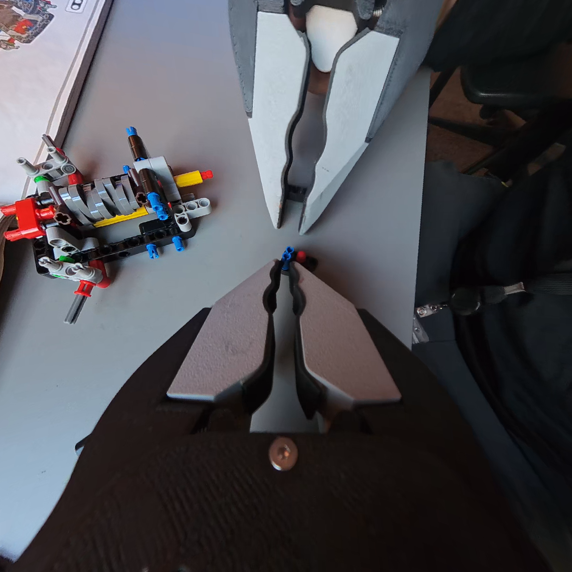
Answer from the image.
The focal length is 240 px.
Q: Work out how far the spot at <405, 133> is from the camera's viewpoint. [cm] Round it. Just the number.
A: 21
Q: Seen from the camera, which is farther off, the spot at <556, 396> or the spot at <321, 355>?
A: spot at <556, 396>
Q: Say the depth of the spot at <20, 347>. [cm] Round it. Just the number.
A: 13
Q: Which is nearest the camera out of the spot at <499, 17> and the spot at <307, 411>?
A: spot at <307, 411>
